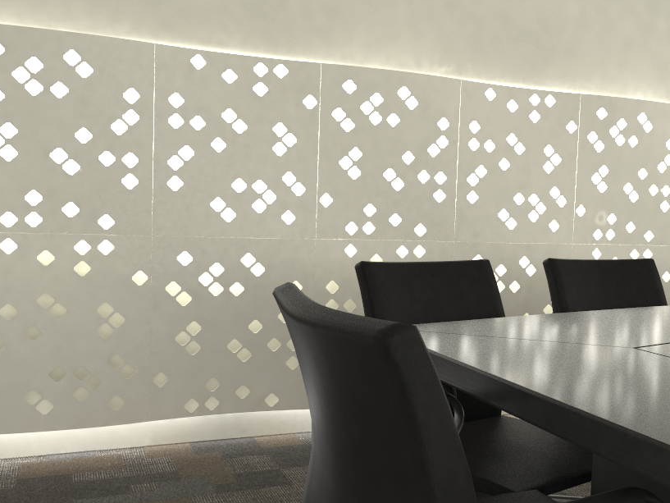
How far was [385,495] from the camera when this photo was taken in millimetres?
813

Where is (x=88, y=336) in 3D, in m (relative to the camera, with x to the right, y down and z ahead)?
(-0.83, 0.29, 2.48)

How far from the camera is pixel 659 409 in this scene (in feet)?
2.61

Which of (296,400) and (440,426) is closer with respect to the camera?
(440,426)

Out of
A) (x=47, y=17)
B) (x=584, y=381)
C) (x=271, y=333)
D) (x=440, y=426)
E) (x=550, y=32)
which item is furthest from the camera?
(x=550, y=32)

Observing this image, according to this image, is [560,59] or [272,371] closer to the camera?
[272,371]

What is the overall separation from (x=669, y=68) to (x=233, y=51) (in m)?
2.07

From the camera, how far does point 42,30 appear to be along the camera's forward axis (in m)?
2.35

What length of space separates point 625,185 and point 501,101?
2.58 ft

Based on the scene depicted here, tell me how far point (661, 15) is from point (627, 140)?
0.64m

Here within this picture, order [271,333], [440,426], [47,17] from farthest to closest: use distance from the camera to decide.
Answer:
[271,333]
[47,17]
[440,426]

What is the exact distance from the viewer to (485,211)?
298cm

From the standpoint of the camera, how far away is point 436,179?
297 centimetres

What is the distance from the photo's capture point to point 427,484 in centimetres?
73

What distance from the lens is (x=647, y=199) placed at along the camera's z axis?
3.30 m

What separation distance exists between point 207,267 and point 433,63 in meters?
1.22

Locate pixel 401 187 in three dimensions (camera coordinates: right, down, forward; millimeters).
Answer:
(262, -252, 2864)

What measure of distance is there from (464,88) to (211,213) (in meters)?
1.15

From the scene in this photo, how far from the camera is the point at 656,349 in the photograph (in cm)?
118

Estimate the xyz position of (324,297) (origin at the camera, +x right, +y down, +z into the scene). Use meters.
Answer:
(-0.04, 0.17, 2.77)

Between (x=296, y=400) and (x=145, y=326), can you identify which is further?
(x=296, y=400)

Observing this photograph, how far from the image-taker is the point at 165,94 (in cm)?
252

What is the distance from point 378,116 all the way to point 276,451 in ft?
4.36
